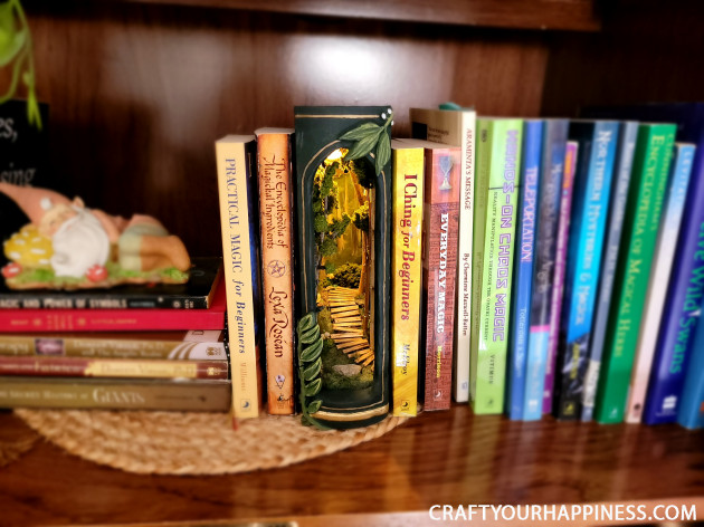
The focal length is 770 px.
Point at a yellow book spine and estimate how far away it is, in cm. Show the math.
Position in the image: (238, 268)
Endpoints: (231, 136), (245, 418)
Apparent size = √((245 - 231)² + (418 - 136)²) = 282 px
Real size ≈ 20.5 cm
Distance from the camera = focal length × real size / apparent size = 770 × 20.5 / 282 = 56.0 cm
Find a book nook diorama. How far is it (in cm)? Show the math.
Position in the image: (344, 262)
Endpoints: (344, 108), (344, 428)
Apparent size = 428 - 108 = 320 px
Real size ≈ 24.2 cm
Distance from the camera = focal length × real size / apparent size = 770 × 24.2 / 320 = 58.2 cm
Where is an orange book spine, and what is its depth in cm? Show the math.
Position in the image: (276, 265)
Endpoints: (274, 131), (281, 414)
Apparent size = √((281 - 274)² + (414 - 131)²) = 283 px
Real size ≈ 20.9 cm
Distance from the camera = focal length × real size / apparent size = 770 × 20.9 / 283 = 56.9 cm
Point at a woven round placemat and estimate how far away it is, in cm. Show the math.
Position in the image: (190, 440)
Endpoints: (19, 413), (405, 420)
Apparent size = √((405 - 19)² + (420 - 413)²) = 386 px
Real size ≈ 28.0 cm
Distance from the camera = focal length × real size / apparent size = 770 × 28.0 / 386 = 55.9 cm
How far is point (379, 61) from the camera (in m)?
0.722
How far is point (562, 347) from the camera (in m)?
0.587
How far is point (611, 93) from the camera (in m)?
0.669
